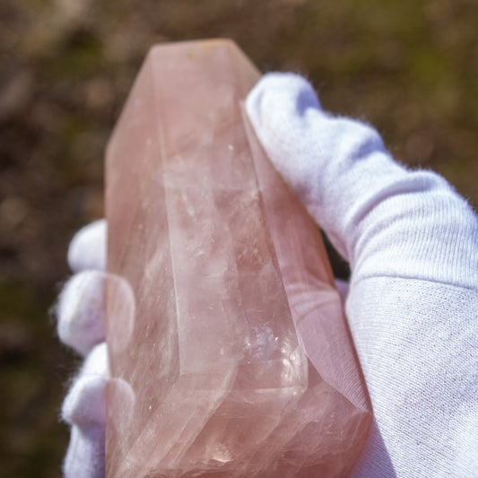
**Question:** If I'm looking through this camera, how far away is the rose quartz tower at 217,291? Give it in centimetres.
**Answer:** 20.9 centimetres.

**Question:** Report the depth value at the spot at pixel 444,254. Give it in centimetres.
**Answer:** 21.8 centimetres.

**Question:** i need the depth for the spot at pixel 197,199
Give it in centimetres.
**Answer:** 22.5 centimetres.

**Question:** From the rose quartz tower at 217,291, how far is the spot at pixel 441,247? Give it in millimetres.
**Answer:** 59 millimetres.

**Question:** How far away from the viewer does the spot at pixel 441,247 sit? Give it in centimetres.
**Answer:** 21.9 centimetres.

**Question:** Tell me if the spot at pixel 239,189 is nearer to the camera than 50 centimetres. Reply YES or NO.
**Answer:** YES.

